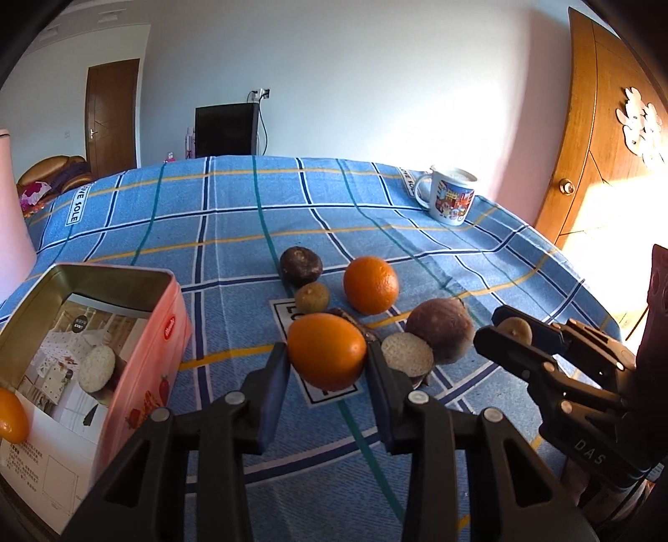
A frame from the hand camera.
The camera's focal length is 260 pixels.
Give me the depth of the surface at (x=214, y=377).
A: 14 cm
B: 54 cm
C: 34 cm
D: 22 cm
A
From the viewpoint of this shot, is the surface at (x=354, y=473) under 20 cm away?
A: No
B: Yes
B
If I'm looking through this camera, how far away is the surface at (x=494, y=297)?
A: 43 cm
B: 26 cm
B
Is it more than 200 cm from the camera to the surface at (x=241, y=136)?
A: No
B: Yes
A
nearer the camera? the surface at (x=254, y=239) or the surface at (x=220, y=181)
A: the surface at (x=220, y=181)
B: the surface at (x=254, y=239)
B
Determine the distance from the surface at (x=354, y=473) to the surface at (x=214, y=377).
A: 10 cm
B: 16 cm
A
